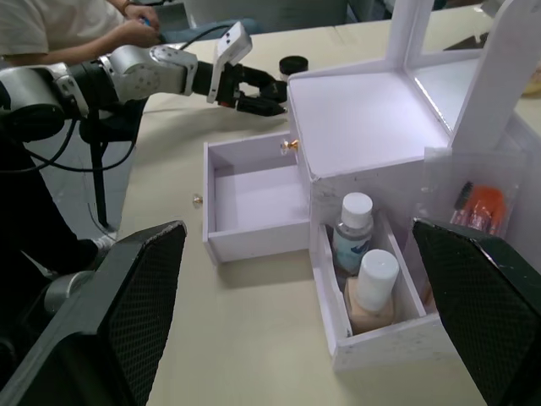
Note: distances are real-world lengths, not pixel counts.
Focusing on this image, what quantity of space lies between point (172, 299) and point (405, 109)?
0.997 ft

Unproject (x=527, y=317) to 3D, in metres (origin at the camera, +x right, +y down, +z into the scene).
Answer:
(0.047, 0.022, 0.061)

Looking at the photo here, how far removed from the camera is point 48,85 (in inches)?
15.22

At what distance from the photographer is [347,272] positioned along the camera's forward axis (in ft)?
0.986

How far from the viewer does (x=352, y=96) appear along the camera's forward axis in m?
0.344

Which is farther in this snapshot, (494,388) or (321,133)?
(321,133)

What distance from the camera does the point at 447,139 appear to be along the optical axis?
28.4cm

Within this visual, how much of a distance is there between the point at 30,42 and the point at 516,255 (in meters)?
1.068

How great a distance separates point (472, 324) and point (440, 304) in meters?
0.015

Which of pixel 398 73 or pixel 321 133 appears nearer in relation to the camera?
pixel 321 133

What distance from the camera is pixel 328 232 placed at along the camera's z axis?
31.2 cm

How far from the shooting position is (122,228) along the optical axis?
0.400 meters

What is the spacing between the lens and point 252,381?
28.3cm

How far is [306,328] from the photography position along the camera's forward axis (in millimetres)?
308

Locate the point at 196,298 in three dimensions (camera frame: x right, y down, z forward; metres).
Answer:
(-0.075, 0.099, 0.336)

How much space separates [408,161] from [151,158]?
354mm

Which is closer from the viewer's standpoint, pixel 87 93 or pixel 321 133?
pixel 321 133

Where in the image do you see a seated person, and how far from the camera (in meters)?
(77, 26), 0.893 meters
